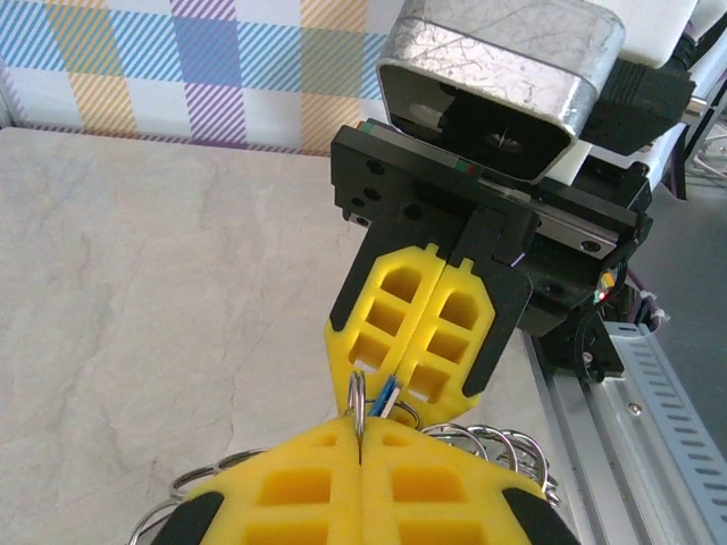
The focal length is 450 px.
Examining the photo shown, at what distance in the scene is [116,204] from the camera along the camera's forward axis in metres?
0.53

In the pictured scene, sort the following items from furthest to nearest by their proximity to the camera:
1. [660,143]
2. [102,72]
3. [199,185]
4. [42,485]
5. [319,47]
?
[102,72] > [319,47] > [199,185] > [660,143] > [42,485]

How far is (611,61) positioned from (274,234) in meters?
0.45

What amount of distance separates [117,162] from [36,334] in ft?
1.03

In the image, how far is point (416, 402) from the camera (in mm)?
128

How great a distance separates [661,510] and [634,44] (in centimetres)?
33.5

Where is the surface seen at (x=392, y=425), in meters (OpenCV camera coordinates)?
(0.007, 0.029, 0.085)

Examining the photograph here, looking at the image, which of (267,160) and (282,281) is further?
(267,160)

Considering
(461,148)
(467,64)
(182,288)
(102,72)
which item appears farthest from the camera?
(102,72)

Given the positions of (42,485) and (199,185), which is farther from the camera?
(199,185)

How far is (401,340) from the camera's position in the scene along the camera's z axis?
0.422ft

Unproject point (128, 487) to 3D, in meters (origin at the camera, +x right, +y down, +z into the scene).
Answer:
(-0.147, 0.138, 0.284)

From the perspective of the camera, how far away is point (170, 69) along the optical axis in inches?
25.58

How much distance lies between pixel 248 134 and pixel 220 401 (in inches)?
19.27

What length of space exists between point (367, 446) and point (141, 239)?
0.47 metres

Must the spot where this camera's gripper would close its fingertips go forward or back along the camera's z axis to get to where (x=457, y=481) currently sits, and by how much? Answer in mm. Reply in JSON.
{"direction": "back", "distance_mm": 23}

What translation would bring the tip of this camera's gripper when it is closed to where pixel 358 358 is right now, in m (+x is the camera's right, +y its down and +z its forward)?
(0.000, -0.010, 0.043)

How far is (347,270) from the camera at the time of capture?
0.47m

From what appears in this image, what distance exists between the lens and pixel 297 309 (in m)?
0.42

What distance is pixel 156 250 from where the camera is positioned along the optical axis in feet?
1.54

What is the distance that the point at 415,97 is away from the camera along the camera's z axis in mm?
98

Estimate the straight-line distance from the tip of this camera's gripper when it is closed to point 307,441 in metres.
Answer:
0.02

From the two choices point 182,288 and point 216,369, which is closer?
point 216,369

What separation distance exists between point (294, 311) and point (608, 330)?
0.30 meters

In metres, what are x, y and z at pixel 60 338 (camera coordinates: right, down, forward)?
(-0.248, 0.054, 0.370)

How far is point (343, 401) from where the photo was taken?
0.13 metres

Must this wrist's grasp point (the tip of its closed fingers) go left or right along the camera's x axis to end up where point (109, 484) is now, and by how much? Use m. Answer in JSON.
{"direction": "left", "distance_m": 0.160}
